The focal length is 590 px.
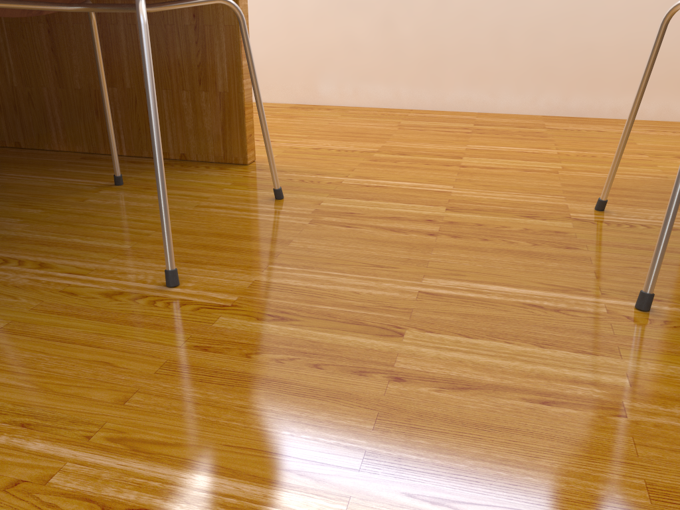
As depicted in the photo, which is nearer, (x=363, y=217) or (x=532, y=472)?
(x=532, y=472)

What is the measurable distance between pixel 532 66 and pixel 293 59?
2.86 feet

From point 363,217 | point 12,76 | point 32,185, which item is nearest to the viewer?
point 363,217

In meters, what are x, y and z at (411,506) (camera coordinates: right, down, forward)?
(0.05, 0.19, 0.45)

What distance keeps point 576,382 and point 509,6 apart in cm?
172

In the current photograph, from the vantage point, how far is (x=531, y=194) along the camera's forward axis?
1.20 m

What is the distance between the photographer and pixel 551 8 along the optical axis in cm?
195

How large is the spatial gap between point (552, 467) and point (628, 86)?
6.07 ft

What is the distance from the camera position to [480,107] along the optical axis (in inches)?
83.9

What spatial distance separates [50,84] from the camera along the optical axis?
4.80 feet

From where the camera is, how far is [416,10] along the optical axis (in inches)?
81.3

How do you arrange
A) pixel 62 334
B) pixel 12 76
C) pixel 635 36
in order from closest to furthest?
pixel 62 334
pixel 12 76
pixel 635 36

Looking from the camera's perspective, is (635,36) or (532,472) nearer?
(532,472)

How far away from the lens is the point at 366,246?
93 centimetres

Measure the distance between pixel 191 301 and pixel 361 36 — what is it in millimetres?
1655

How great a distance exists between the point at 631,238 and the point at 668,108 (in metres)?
1.26

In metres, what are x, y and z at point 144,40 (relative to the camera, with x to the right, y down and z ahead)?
(-0.24, -0.26, 0.73)

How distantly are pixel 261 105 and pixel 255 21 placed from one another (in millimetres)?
1324

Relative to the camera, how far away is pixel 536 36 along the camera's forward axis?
2.00 meters

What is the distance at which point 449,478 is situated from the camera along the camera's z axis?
1.55 feet

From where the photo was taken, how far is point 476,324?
0.70 metres

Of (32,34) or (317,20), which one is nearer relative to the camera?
(32,34)

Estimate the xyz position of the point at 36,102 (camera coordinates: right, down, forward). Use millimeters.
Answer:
(-769, -387, 1495)
